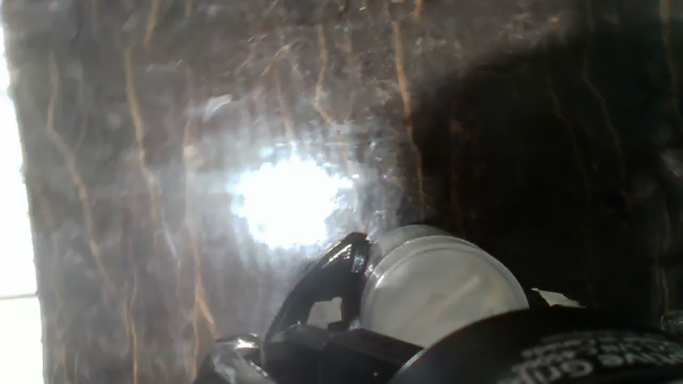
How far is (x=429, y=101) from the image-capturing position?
0.868 feet

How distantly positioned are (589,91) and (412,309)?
16.2 cm

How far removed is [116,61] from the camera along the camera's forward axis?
0.864ft

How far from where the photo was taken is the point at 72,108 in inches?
10.39

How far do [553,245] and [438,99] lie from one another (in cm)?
10.3

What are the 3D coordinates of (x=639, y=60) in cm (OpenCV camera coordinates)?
(15.9, -7.4, 26.5)

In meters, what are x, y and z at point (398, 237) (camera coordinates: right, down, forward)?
(0.024, 0.020, 0.232)

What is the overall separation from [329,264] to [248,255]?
5.0 cm

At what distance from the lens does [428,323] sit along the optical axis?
0.659ft

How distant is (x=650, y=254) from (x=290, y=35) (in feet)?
0.759

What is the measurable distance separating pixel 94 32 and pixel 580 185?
0.911ft

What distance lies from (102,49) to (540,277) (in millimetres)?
270

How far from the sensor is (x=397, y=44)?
0.264 m

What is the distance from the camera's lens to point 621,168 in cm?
26.7

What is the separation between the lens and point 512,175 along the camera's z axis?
266 millimetres

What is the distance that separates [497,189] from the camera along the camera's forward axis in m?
0.266

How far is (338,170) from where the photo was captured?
0.265 m

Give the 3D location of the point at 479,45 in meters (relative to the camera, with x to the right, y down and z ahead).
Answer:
(0.072, -0.082, 0.264)
